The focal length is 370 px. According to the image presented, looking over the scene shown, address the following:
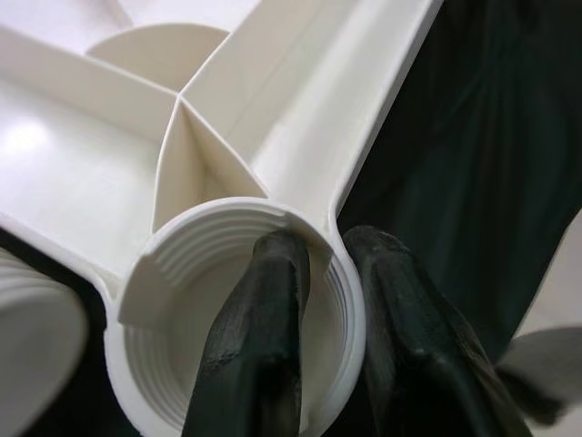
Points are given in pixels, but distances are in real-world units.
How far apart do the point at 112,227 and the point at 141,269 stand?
0.067 metres

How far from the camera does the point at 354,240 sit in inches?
3.50

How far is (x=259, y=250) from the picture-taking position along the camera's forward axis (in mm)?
83

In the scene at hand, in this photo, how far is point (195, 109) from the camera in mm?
135

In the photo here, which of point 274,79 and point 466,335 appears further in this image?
point 274,79

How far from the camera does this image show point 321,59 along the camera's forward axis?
0.181m

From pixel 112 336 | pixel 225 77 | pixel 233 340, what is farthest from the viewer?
pixel 225 77

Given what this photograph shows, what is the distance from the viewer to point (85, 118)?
16.9cm

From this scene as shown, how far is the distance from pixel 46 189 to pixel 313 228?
127 millimetres

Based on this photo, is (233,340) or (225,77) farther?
(225,77)

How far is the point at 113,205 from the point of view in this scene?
150 millimetres

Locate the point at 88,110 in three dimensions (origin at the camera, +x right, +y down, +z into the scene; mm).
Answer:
(-94, -48, 167)

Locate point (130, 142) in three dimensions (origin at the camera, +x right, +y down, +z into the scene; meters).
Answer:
(-0.073, -0.032, 0.163)

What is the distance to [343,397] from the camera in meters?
0.075

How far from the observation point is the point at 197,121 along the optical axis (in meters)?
0.130

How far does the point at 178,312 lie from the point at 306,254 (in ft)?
0.129
